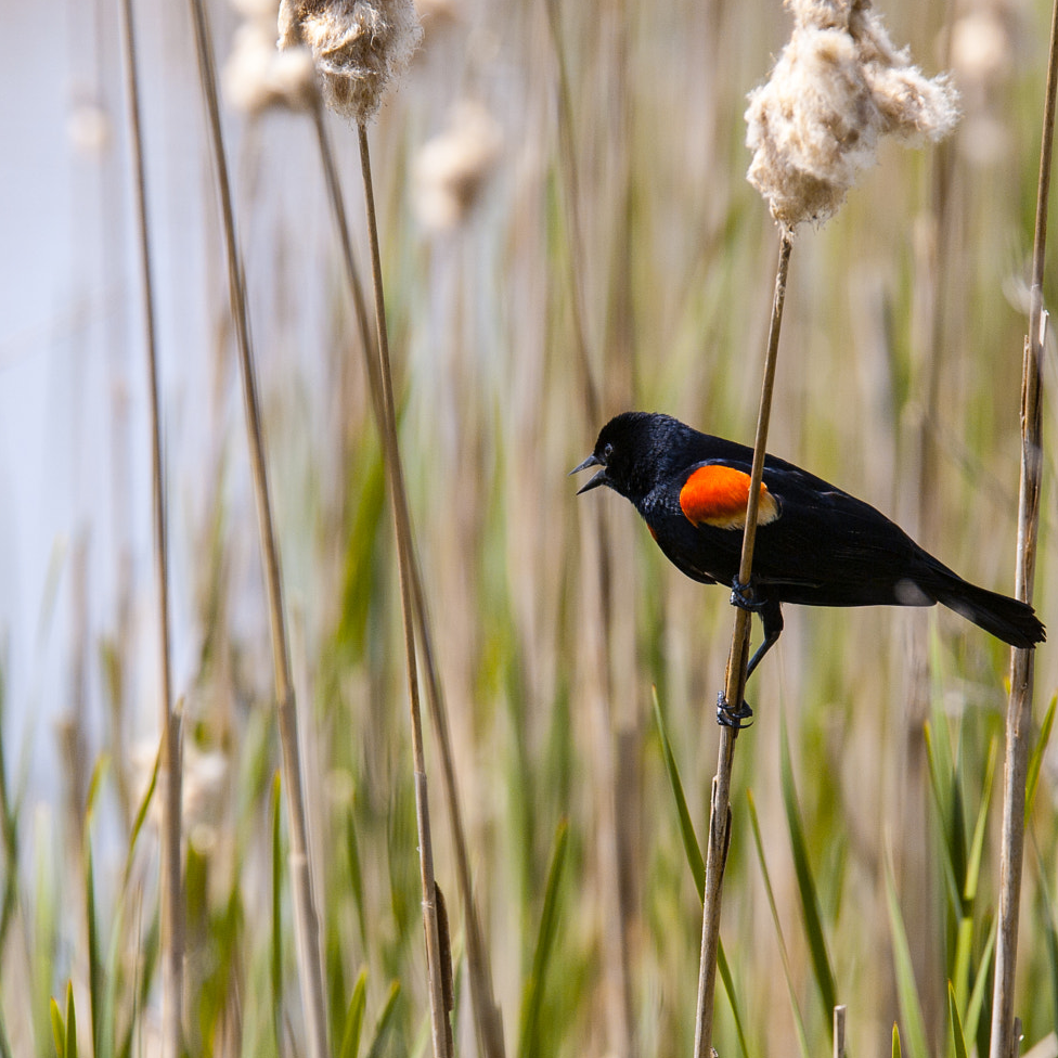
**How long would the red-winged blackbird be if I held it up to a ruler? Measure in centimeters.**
Approx. 21.0 cm.

